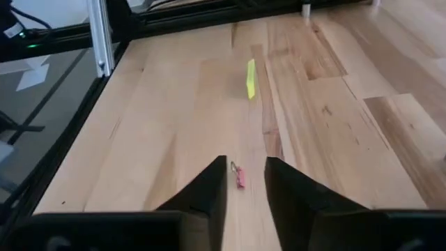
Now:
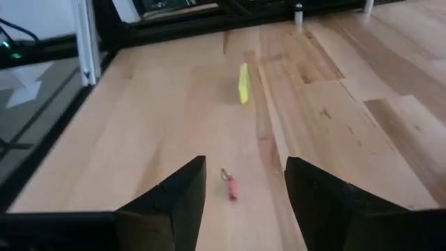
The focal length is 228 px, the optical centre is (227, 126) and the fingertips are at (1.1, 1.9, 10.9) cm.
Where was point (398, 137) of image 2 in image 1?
[392, 134]
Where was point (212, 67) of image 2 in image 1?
[221, 61]
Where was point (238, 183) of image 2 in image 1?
[245, 174]
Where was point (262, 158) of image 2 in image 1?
[267, 151]
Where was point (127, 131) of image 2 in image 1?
[142, 124]
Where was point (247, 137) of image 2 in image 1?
[252, 131]
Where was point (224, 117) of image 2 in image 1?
[232, 112]
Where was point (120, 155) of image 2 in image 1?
[137, 147]
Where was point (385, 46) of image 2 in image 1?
[389, 42]
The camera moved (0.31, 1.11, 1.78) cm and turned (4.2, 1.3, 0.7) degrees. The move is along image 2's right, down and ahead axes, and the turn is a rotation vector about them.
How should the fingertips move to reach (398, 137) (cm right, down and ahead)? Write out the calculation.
Same point in image 1: (392, 134)
Lens distortion: small, but the point shifts too little to triangulate reliably
Depth ≈ 17.7 cm
Right of the camera ≈ 13.5 cm
Down from the camera ≈ 0.9 cm
From the fingertips = (right, down, depth) - fingertips = (13.5, 0.9, 17.7) - (1.1, 1.9, 10.9) = (12.4, -1.0, 6.8) cm
Is that point where the fingertips would close? no
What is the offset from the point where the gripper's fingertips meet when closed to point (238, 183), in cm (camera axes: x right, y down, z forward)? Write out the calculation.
Same point in image 1: (245, 174)
Lens distortion: small
Corrected for the turn = (245, 174) rotated by (-4.2, -1.3, -0.7) degrees = (241, 191)
Shift in y = 191 - 183 = 8 px, too small to triangulate
Depth ≈ 17.1 cm
Right of the camera = (x - centre x) · depth / focal length = (238 - 227) · 17.1 / 228 = 0.8 cm
Down from the camera = (y - centre y) · depth / focal length = (183 - 126) · 17.1 / 228 = 4.3 cm
From the fingertips = (right, down, depth) - fingertips = (0.8, 4.3, 17.1) - (1.1, 1.9, 10.9) = (-0.3, 2.4, 6.2) cm
Is that point where the fingertips would close? no
